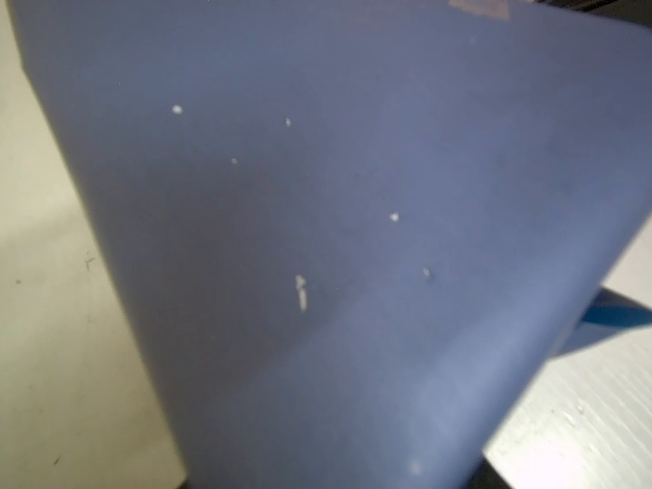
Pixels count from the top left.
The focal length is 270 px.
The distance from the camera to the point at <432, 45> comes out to 6.9 cm.
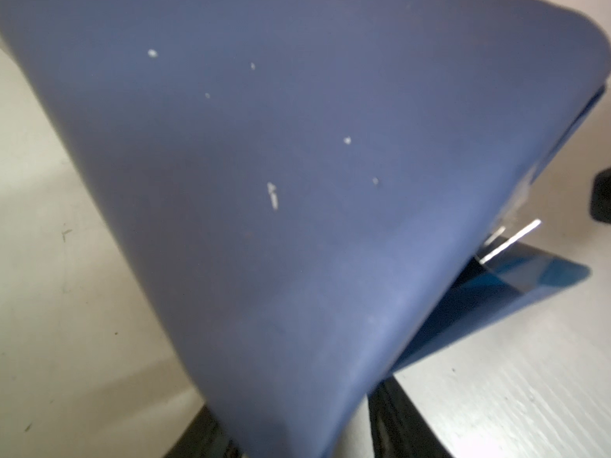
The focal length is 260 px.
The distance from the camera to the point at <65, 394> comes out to 10.1 cm.
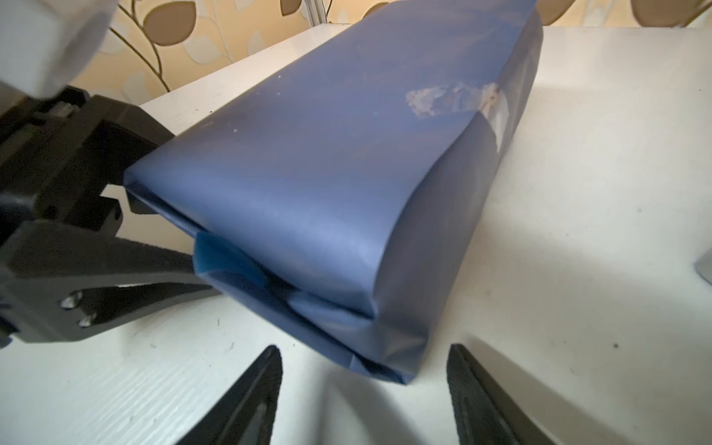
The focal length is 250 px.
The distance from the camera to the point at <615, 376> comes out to 9.2 cm.
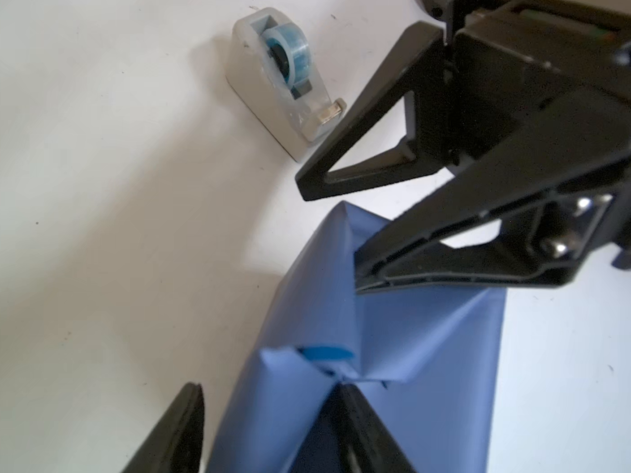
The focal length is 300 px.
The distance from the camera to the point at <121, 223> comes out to 21.0 cm.
